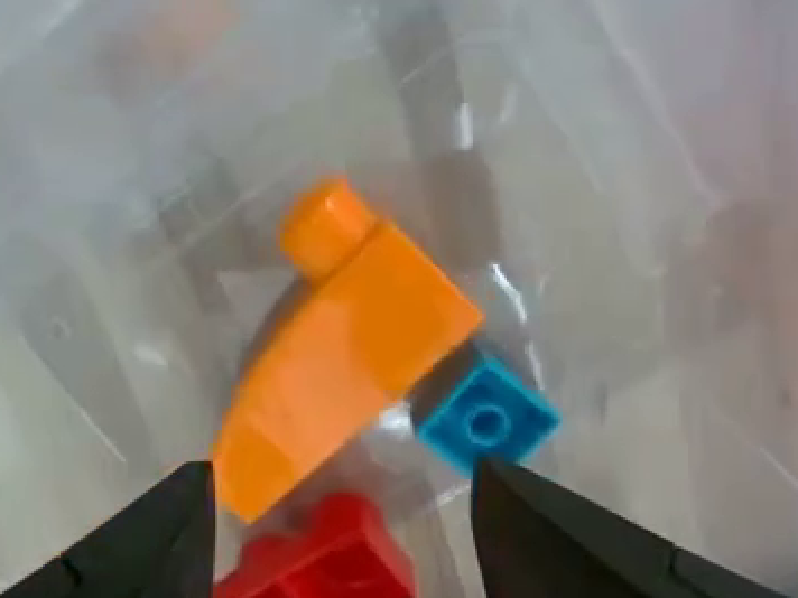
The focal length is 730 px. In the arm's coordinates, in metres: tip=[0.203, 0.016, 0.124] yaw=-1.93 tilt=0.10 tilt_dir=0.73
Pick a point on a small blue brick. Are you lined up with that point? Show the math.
Small blue brick: pixel (487, 417)
Where the gripper would land: (361, 333)
Offset right in the image ≈ 0.040 m
Offset up in the image ≈ -0.029 m
Image right, in the arm's axes = (cos(yaw), sin(yaw)) = (cos(-1.93), sin(-1.93)) = (-0.352, -0.936)
Image up, in the arm's axes = (-sin(yaw), cos(yaw)) = (0.936, -0.352)
Move = offset right × image right + offset up × image up = 0.040 × (-0.352, -0.936) + (-0.029) × (0.936, -0.352) = (-0.041, -0.027) m
Goal = tip + move = (0.203, 0.016) + (-0.041, -0.027) = (0.162, -0.011) m
Length of the move = √((-0.041)² + (-0.027)²) = 0.049 m
Lined up (within 0.02 m)? 0.049 ≥ 0.02, so no
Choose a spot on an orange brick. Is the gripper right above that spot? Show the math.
Orange brick: pixel (348, 361)
Where the gripper would land: (361, 333)
Offset right in the image ≈ -0.003 m
Offset up in the image ≈ -0.009 m
Image right, in the arm's axes = (cos(yaw), sin(yaw)) = (cos(-1.93), sin(-1.93)) = (-0.352, -0.936)
Image up, in the arm's axes = (-sin(yaw), cos(yaw)) = (0.936, -0.352)
Move = offset right × image right + offset up × image up = -0.003 × (-0.352, -0.936) + (-0.009) × (0.936, -0.352) = (-0.007, 0.006) m
Goal = tip + move = (0.203, 0.016) + (-0.007, 0.006) = (0.196, 0.022) m
Length of the move = √((-0.007)² + 0.006²) = 0.009 m
Lined up (within 0.02 m)? 0.009 < 0.02, so yes
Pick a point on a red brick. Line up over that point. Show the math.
Red brick: pixel (305, 587)
Where the gripper would land: (361, 333)
Offset right in the image ≈ -0.014 m
Offset up in the image ≈ -0.084 m
Image right, in the arm's axes = (cos(yaw), sin(yaw)) = (cos(-1.93), sin(-1.93)) = (-0.352, -0.936)
Image up, in the arm's axes = (-sin(yaw), cos(yaw)) = (0.936, -0.352)
Move = offset right × image right + offset up × image up = -0.014 × (-0.352, -0.936) + (-0.084) × (0.936, -0.352) = (-0.074, 0.043) m
Goal = tip + move = (0.203, 0.016) + (-0.074, 0.043) = (0.129, 0.059) m
Length of the move = √((-0.074)² + 0.043²) = 0.086 m
Lined up to begin with (within 0.02 m)? 0.086 ≥ 0.02, so no
